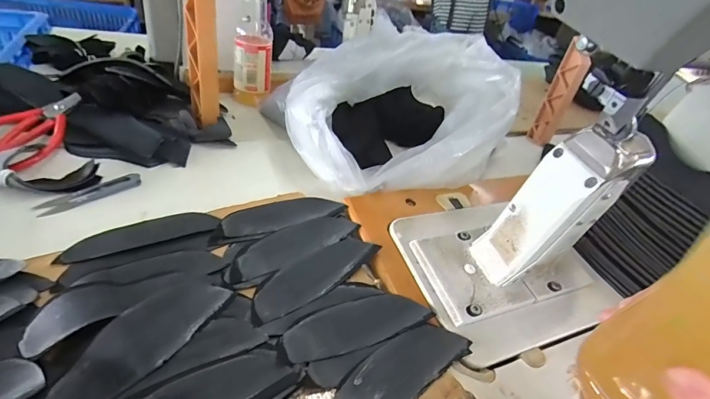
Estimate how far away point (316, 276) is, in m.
0.368
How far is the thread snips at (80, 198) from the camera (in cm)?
42.4
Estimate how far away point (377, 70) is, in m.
0.454
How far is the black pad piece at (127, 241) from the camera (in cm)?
38.3
